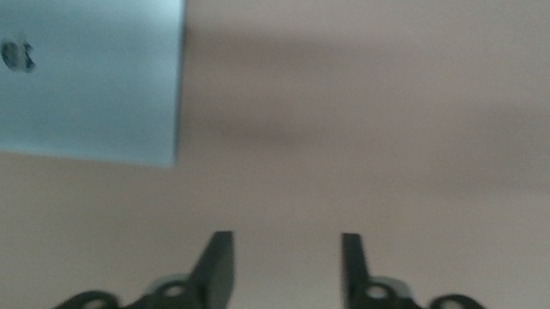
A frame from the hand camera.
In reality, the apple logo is 2.7 cm wide.
